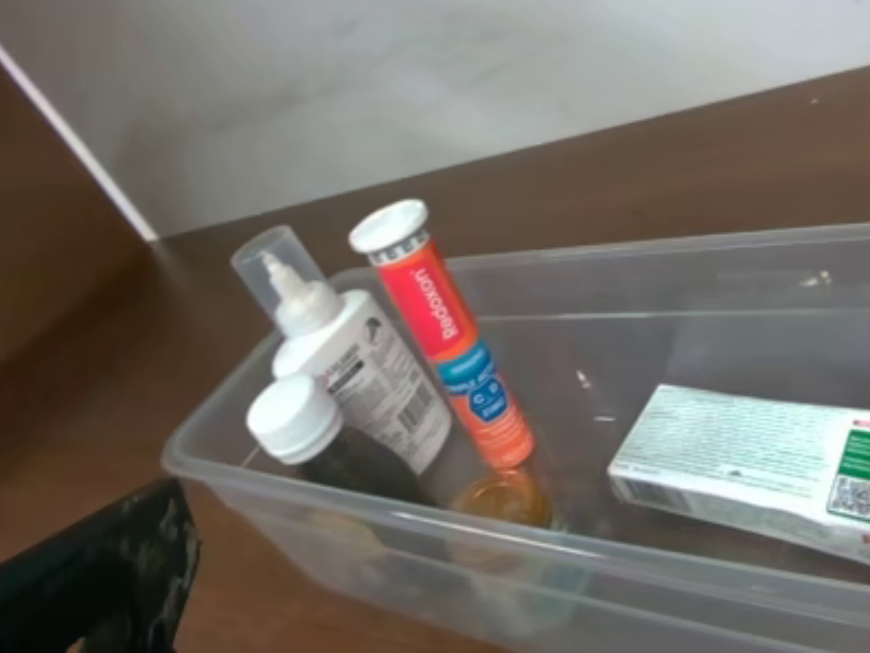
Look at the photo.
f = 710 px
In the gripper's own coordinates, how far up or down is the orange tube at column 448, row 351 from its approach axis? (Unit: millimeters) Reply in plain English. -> The gripper's vertical error to the orange tube at column 448, row 351, expressed in its own frame, is 99 millimeters down.
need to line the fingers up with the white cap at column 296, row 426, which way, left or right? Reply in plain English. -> Relative to the gripper, the white cap at column 296, row 426 is on the left.
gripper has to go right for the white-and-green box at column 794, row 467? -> Yes.
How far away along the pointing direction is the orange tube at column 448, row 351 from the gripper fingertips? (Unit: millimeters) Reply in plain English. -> For the fingertips to be even with the orange tube at column 448, row 351, the arm must advance 199 millimeters.
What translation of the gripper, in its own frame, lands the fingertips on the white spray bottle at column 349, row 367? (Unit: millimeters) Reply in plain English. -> Using the gripper's own axes, the move from the fingertips to the white spray bottle at column 349, row 367 is 89 millimeters to the left, 117 millimeters down and 212 millimeters forward.
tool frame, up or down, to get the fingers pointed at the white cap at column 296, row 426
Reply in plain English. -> In gripper coordinates, the vertical direction toward the white cap at column 296, row 426 is down.
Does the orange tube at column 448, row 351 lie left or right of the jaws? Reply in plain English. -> Compared with the jaws, the orange tube at column 448, row 351 is off to the left.
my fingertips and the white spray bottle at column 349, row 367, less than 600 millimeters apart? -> Yes.
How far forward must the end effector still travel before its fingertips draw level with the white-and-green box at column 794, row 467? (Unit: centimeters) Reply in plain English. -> To be level with the white-and-green box at column 794, row 467, the gripper must still advance 12.3 centimeters.
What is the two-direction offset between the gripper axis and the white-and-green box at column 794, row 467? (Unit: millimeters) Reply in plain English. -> The in-plane displacement from the gripper axis to the white-and-green box at column 794, row 467 amounts to 90 millimeters to the right and 98 millimeters down.
